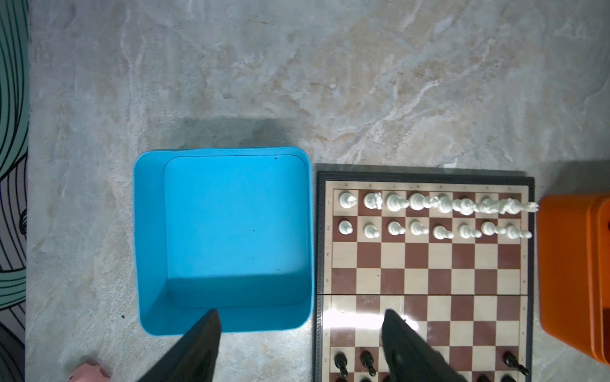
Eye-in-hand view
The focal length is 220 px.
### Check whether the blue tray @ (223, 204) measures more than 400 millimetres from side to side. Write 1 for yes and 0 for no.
0

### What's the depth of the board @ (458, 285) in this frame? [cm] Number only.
27.6

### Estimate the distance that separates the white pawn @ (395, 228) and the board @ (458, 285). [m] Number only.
0.114

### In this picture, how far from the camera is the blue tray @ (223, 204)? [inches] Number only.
11.0

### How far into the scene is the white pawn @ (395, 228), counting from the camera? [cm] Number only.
26.3

